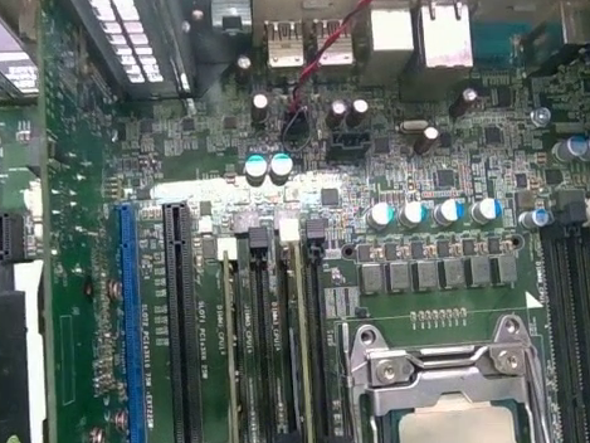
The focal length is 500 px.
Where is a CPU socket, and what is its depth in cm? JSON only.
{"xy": [453, 424], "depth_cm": 17.9}
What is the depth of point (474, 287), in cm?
19.0
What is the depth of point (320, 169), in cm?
19.1
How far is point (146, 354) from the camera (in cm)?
18.1
